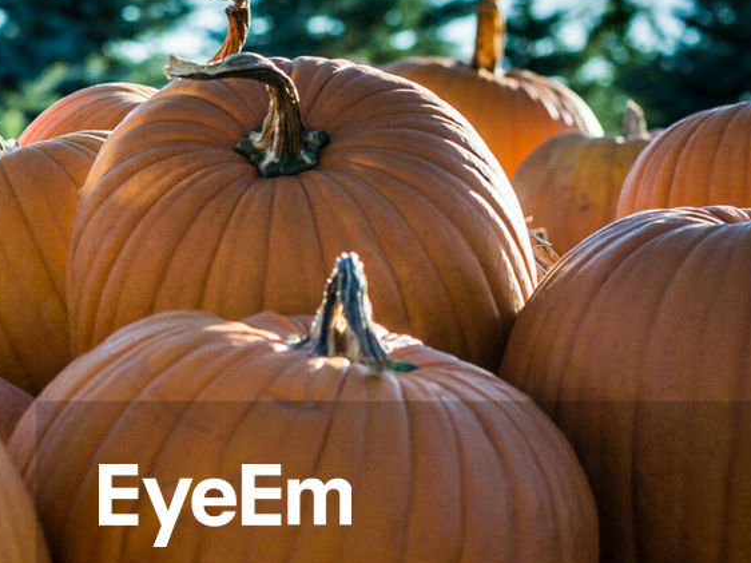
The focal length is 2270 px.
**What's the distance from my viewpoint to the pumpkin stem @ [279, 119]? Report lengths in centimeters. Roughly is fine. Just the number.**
142

